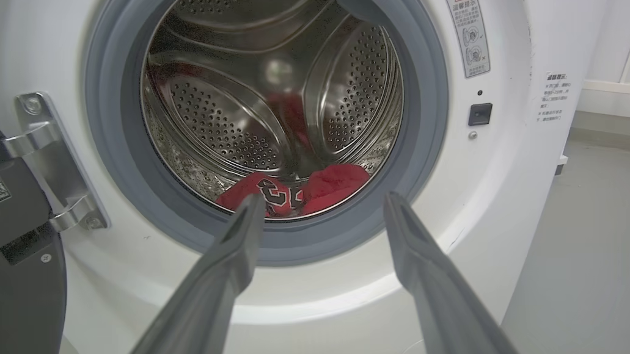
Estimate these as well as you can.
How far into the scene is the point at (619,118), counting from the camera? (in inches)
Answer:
52.1 in
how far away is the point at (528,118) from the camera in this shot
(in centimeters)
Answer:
29.1 cm
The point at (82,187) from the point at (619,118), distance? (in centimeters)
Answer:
199.7 cm
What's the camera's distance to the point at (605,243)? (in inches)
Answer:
29.0 in
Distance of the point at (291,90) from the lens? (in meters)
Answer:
0.667 m
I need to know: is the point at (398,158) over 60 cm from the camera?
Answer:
no
